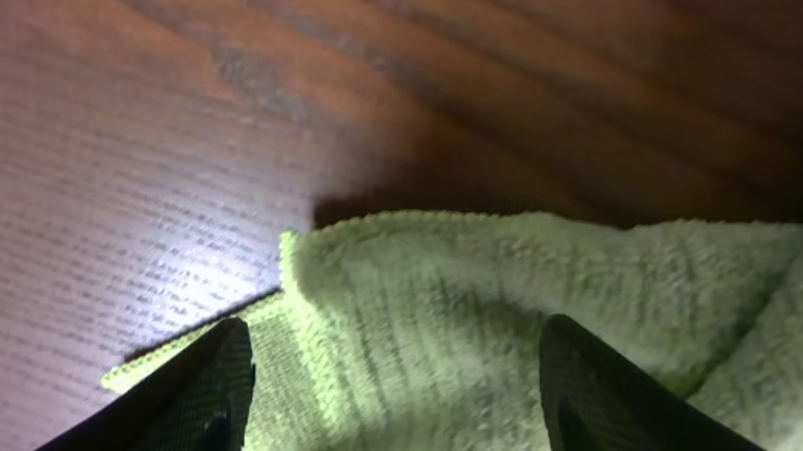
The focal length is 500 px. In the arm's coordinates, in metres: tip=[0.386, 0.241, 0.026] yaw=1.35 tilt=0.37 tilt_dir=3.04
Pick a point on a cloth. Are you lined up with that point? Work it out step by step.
Cloth: pixel (737, 305)
Spot straight below the gripper: (393, 316)
Offset right in the image: about 0.079 m
Offset up in the image: about 0.003 m
Image right, in the arm's axes = (cos(yaw), sin(yaw)) = (cos(1.35), sin(1.35)) = (0.219, 0.976)
Image up, in the arm's axes = (-sin(yaw), cos(yaw)) = (-0.976, 0.219)
Move = offset right * image right + offset up * image up = 0.079 * (0.219, 0.976) + 0.003 * (-0.976, 0.219) = (0.014, 0.078) m
Target = tip + move = (0.386, 0.241) + (0.014, 0.078) = (0.400, 0.319) m
Length of the move = sqrt(0.014^2 + 0.078^2) = 0.079 m
Lined up (within 0.02 m)? 0.079 >= 0.02, so no
